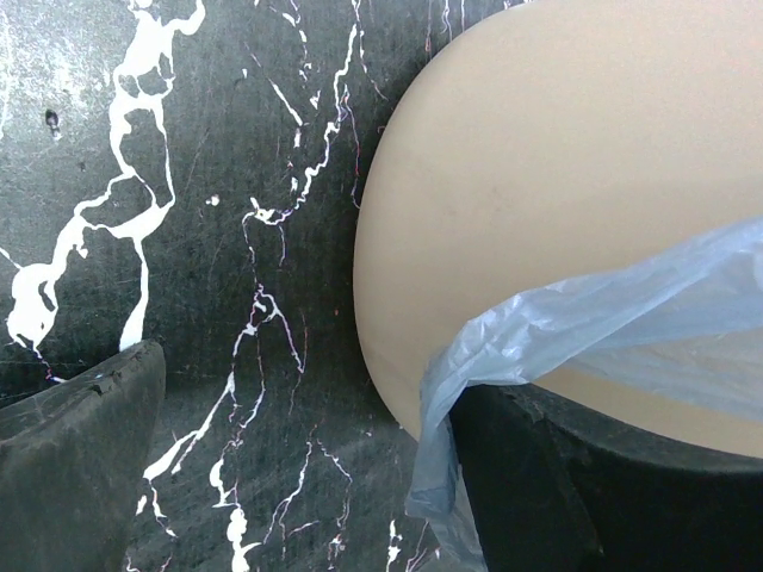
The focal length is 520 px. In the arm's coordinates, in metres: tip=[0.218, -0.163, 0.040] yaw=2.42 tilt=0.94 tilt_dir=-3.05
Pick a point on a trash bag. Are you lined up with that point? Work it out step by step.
Trash bag: pixel (696, 324)
Where the gripper would land if lowered straight down: (239, 328)
Gap right in the picture ≈ 0.036 m
Gap up in the picture ≈ 0.021 m
Picture right, in the arm's axes = (cos(yaw), sin(yaw)) = (cos(2.42), sin(2.42)) = (-0.751, 0.661)
Picture up, in the arm's axes = (-sin(yaw), cos(yaw)) = (-0.661, -0.751)
Move = gap right × picture right + gap up × picture up = 0.036 × (-0.751, 0.661) + 0.021 × (-0.661, -0.751) = (-0.041, 0.008) m
New position = tip + move = (0.218, -0.163) + (-0.041, 0.008) = (0.177, -0.155) m
Length of the move = √((-0.041)² + 0.008²) = 0.042 m
Lined up (within 0.02 m)? 0.042 ≥ 0.02, so no
